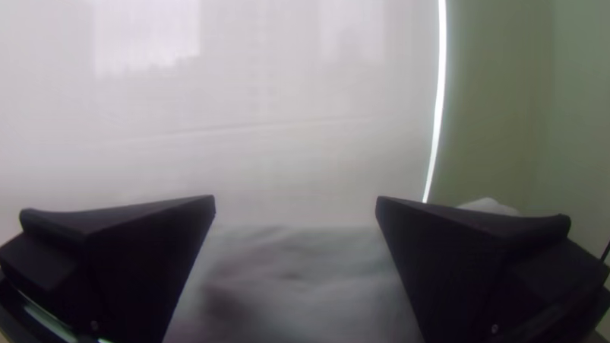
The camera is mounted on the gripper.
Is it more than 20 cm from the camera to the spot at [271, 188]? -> Yes
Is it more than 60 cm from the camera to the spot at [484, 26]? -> No
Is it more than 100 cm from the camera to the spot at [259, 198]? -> No
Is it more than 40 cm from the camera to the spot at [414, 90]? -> Yes
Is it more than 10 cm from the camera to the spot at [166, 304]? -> No
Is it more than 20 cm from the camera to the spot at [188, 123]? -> Yes
